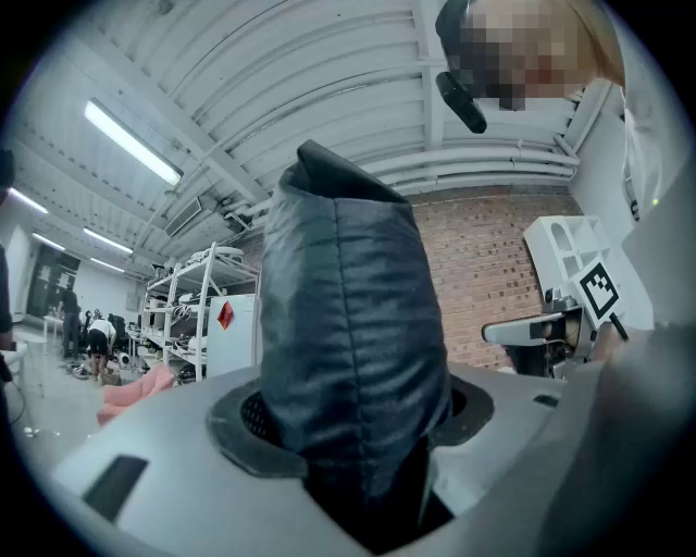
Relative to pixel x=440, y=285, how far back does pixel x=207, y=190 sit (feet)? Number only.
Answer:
1.1
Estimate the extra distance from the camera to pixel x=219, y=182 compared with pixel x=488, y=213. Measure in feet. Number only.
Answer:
0.9
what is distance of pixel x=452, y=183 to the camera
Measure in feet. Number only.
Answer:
4.3
